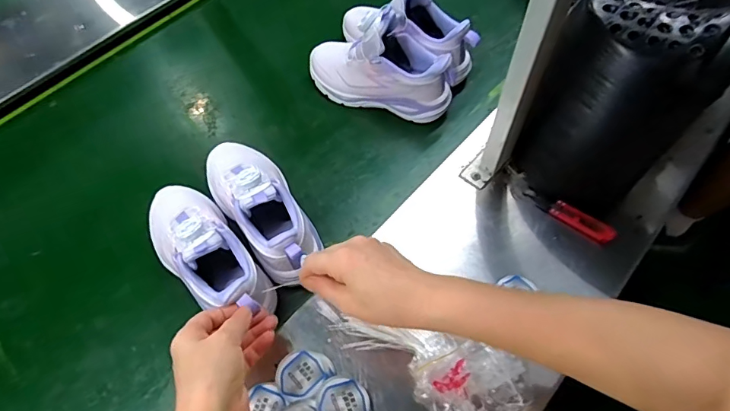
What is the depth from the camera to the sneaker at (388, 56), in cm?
62.0
